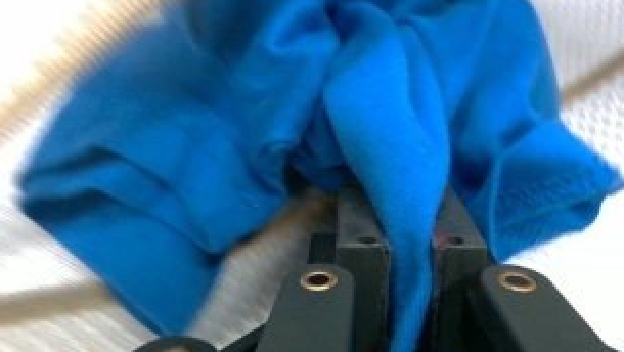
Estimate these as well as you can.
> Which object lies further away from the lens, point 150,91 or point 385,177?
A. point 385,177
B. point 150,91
B
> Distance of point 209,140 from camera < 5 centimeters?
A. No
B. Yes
A
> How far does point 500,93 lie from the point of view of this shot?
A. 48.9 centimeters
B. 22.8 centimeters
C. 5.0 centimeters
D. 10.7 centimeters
D
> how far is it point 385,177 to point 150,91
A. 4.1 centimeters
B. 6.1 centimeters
B
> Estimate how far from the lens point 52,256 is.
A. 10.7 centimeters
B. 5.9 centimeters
A
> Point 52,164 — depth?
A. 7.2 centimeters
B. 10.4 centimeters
B
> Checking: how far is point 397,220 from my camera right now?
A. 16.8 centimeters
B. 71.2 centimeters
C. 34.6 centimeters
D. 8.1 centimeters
D
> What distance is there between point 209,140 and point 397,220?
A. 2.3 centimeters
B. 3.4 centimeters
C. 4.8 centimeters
C
